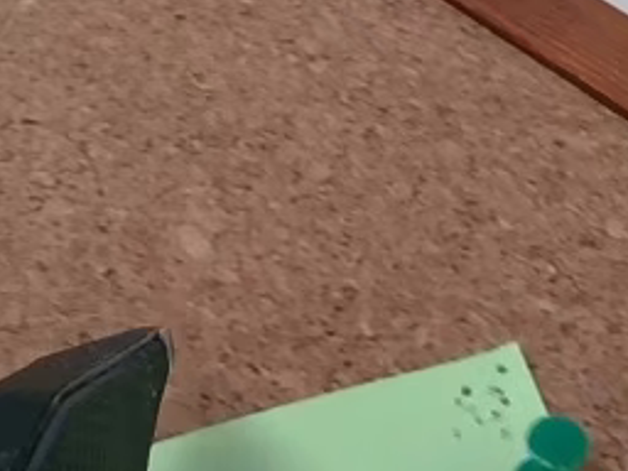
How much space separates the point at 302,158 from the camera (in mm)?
142

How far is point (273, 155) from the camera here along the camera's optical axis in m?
0.142

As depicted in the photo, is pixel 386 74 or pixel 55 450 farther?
pixel 386 74

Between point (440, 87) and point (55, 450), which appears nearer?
point (55, 450)

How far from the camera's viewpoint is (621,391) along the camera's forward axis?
0.378ft

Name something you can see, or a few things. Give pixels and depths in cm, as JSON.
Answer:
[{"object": "green pushpin", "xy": [553, 462], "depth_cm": 9.8}]

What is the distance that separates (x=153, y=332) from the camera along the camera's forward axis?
102 mm

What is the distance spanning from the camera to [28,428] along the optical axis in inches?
2.93

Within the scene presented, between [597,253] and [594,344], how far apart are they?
14 mm

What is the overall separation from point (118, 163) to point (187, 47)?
26 mm

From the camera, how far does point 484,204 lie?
13.4 centimetres

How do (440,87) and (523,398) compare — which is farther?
(440,87)

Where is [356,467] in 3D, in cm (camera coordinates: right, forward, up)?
(0.5, 11.1, -2.7)

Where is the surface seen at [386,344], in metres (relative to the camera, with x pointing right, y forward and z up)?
(0.009, 0.122, -0.014)

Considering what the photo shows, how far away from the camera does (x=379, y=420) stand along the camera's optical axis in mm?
115

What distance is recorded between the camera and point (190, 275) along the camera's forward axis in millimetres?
130

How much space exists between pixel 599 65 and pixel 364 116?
38 millimetres
